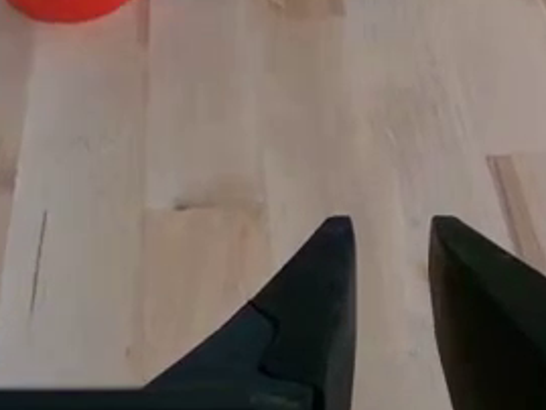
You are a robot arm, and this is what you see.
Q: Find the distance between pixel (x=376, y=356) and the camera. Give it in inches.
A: It's 8.6 in away.
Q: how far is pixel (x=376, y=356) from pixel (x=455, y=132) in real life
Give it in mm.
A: Somewhere around 97 mm.
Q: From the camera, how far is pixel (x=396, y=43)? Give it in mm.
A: Roughly 284 mm.
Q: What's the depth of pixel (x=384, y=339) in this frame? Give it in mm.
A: The depth is 221 mm.
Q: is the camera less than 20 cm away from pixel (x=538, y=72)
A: no
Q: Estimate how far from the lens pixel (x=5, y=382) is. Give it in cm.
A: Pixel (x=5, y=382) sits about 21.5 cm away.
